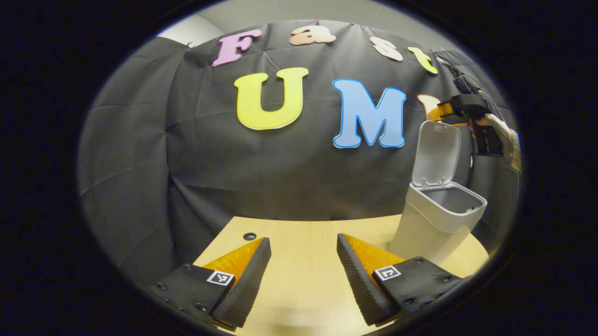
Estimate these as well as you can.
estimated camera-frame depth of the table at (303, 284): 31.3 centimeters.
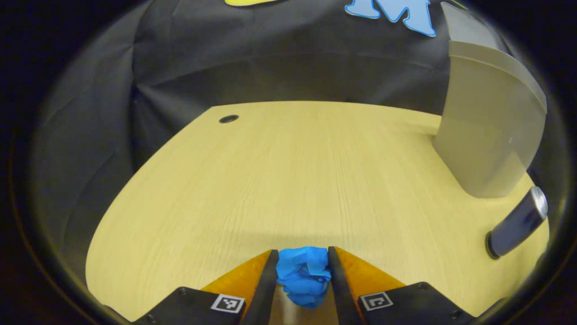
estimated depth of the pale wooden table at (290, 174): 26.9 centimeters.
